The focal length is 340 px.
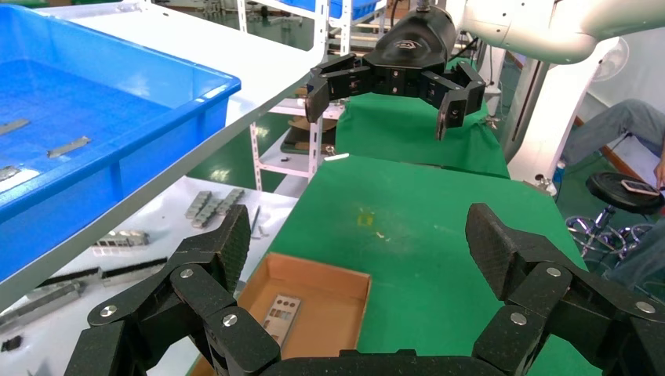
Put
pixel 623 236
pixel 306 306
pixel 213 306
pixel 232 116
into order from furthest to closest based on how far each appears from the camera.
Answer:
pixel 623 236 > pixel 306 306 > pixel 232 116 > pixel 213 306

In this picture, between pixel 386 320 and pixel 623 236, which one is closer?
pixel 386 320

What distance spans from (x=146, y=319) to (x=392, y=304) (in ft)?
1.703

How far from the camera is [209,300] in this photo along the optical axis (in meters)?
0.095

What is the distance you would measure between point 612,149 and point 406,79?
3.316m

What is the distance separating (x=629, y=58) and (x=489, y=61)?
1.004m

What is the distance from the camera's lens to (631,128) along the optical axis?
5.610 feet

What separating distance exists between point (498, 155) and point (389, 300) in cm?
99.3

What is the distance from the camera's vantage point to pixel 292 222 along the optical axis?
0.726 meters

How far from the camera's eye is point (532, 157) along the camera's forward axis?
1785 millimetres

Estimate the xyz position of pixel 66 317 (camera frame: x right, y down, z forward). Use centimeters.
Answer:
(-50.9, 24.0, 64.5)

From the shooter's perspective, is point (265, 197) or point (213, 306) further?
point (265, 197)

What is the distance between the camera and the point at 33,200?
221 mm

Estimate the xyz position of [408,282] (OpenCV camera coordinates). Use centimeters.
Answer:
(13.4, 16.1, 60.9)

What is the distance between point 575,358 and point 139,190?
629mm

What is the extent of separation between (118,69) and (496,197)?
82.3 centimetres

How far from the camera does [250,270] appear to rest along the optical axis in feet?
2.416

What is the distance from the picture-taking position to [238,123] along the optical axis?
18.74 inches

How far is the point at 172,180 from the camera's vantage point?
365mm

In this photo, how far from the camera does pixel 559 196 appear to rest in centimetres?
238.0

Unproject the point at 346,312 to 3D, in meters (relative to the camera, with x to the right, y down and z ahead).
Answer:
(0.021, 0.194, 0.545)

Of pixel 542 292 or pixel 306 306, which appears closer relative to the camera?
pixel 542 292

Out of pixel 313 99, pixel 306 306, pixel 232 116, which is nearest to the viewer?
pixel 313 99
